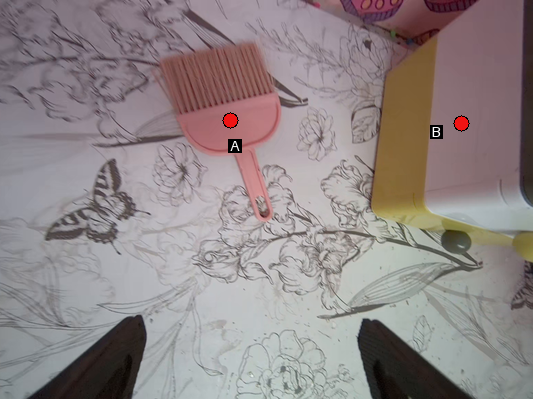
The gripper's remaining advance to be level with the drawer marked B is 0.158 meters.
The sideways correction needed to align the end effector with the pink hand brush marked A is 0.026 meters to the left.
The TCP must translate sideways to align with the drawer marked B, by 0.194 meters to the right.
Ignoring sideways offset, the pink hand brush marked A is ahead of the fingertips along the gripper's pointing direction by 0.211 meters.
